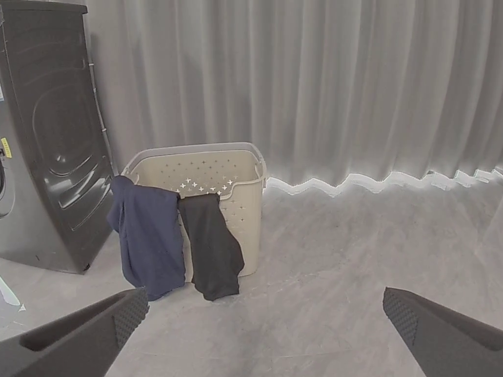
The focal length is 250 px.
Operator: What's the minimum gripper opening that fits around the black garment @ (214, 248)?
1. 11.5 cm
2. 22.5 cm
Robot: 1
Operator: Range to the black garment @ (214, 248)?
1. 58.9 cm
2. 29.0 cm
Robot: 1
